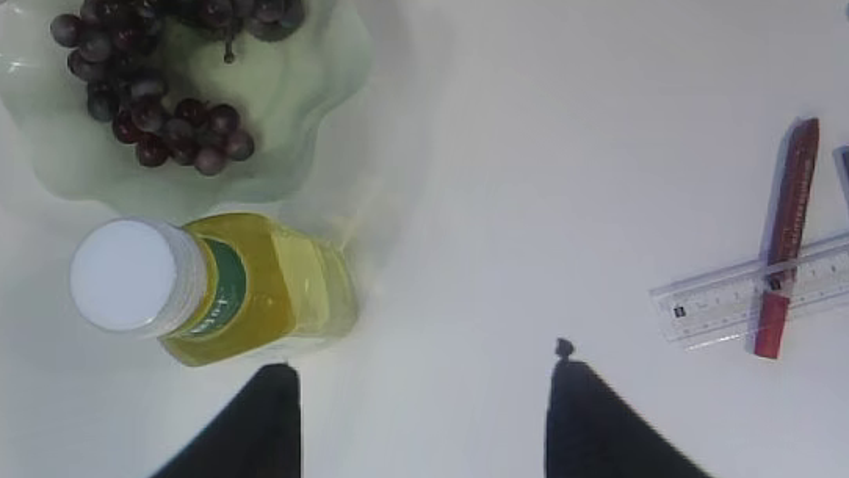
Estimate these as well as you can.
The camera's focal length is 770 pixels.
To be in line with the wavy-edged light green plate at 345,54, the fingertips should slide 4 cm left.
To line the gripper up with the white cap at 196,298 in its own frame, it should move 8 cm left and 5 cm down.
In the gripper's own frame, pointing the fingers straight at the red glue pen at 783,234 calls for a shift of 20 cm right and 8 cm down.
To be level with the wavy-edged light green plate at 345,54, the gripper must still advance 34 cm.
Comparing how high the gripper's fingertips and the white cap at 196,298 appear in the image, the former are lower.
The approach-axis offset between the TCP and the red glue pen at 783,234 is 28 cm.
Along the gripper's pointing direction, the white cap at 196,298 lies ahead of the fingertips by 14 cm.
